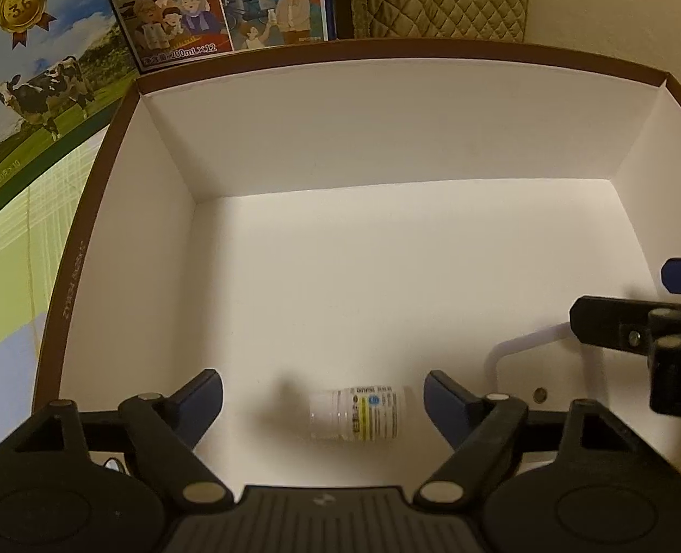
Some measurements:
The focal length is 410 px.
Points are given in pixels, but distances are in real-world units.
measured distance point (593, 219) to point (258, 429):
27.4 centimetres
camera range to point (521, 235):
25.9 centimetres
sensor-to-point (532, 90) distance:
20.5 centimetres
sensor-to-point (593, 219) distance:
26.3 centimetres
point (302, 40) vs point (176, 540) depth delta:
31.4 centimetres
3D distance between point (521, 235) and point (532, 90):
9.9 centimetres
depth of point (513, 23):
58.6 centimetres
